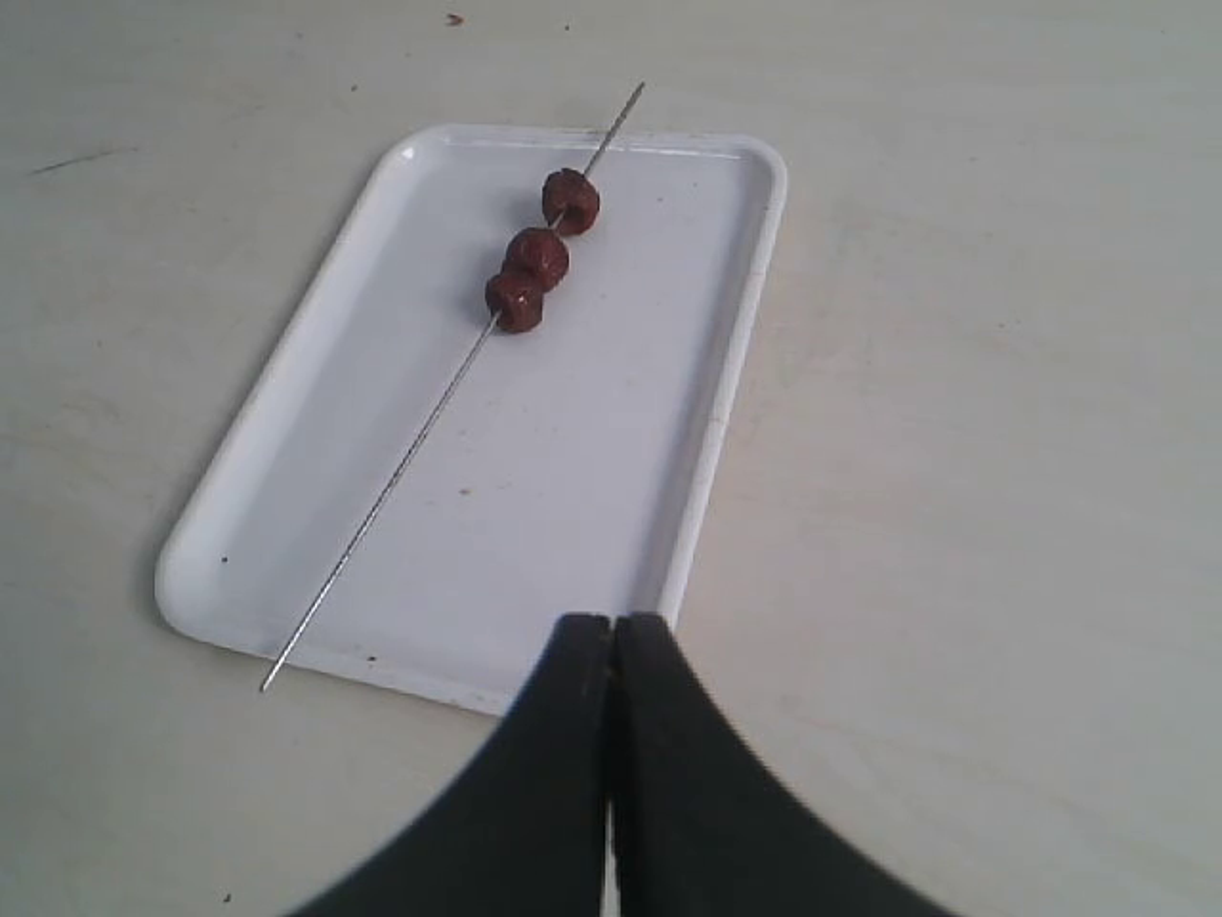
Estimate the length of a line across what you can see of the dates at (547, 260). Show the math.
Physical span ≈ 2.5 cm
Edges: (511, 243), (568, 270)
Span in pixels = √((568 - 511)² + (270 - 243)²) = 63 px
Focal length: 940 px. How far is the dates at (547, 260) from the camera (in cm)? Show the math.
Depth = focal length · physical span / span in pixels = 940 · 2.5 / 63 = 37.3 cm
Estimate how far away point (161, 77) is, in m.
0.542
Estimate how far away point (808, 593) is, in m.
0.301
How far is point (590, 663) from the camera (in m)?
0.100
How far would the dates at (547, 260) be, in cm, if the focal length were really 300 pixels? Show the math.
Depth = focal length · physical span / span in pixels = 300 · 2.5 / 63 = 11.9 cm
